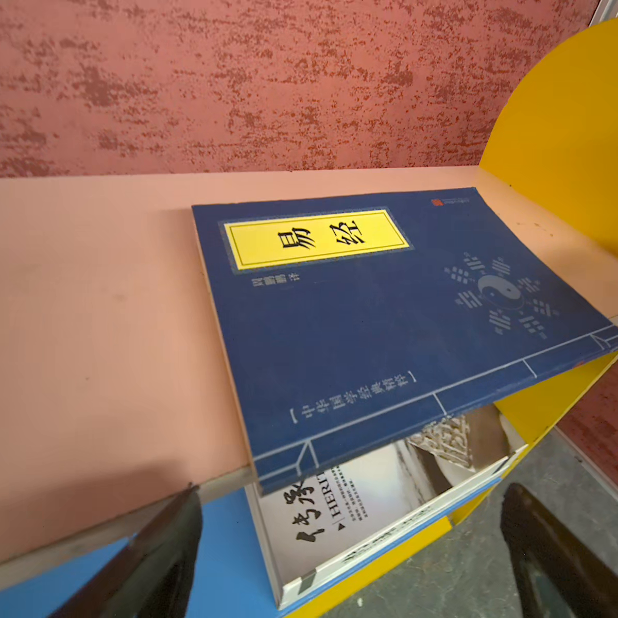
1. Tell me whether the white-covered book located at (368,507) is left or right of the end effector.
right
2. How far forward is the yellow title label located at (323,239), measured from the fingertips along where the gripper points? Give it in millimetres.
111mm
3. aligned with the yellow title label located at (323,239) within 20mm? Yes or no?
no
4. In the wrist camera, up or down from the end effector centerline, how far is the white-covered book located at (368,507)? Give it in millimetres.
186mm down
5. Forward distance along the gripper's axis, fingertips to the white-covered book located at (368,507)? Give it in millimetres.
128mm
